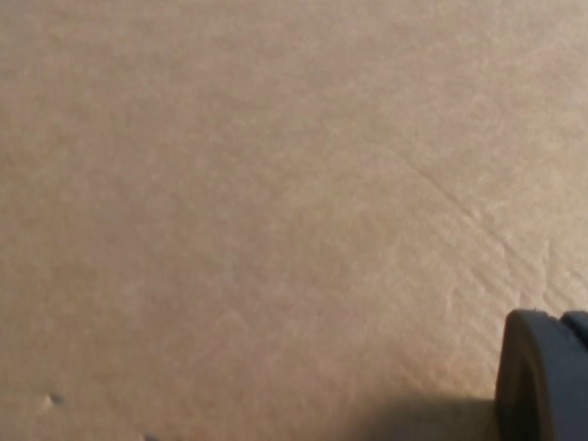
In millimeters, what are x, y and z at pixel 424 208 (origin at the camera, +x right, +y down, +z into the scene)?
(31, -3, 156)

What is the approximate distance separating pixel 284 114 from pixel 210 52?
0.028 m

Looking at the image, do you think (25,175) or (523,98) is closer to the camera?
(25,175)

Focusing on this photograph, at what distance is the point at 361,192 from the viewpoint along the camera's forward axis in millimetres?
154

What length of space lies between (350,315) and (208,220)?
36mm

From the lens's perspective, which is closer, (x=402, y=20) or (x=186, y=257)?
(x=186, y=257)

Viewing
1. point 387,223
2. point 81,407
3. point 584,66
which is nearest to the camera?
point 81,407

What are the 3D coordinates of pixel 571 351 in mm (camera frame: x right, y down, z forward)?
(42, 20, 99)

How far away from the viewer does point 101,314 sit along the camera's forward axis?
0.394 feet

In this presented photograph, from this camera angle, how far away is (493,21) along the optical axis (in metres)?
0.214

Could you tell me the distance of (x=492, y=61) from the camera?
200 millimetres

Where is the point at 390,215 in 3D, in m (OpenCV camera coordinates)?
(0.023, -0.001, 0.152)

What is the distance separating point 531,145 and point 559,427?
0.115 m

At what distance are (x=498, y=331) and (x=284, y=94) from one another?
80mm

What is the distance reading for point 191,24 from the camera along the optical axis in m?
0.181

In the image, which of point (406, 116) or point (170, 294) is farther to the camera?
point (406, 116)

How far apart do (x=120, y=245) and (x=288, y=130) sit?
54mm

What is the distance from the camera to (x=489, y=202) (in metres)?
0.162

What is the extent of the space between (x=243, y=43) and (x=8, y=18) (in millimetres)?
60

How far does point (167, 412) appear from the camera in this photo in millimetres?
111

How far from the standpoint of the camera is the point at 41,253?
12.5 cm

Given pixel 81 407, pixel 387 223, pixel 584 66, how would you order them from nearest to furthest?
pixel 81 407 → pixel 387 223 → pixel 584 66

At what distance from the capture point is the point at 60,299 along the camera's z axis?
0.120 meters
